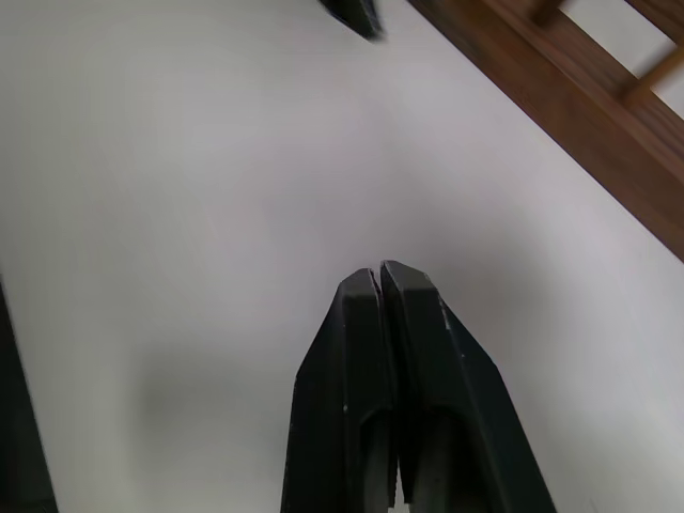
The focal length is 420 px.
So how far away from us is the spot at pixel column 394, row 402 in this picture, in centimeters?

6.1 centimeters

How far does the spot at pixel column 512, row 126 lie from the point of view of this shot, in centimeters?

13.4 centimeters

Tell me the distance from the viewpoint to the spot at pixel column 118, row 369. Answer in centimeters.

9.5 centimeters

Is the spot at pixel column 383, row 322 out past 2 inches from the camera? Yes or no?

yes

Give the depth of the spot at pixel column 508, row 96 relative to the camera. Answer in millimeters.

139 millimeters

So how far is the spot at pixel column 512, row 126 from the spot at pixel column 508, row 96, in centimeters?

1.2 centimeters

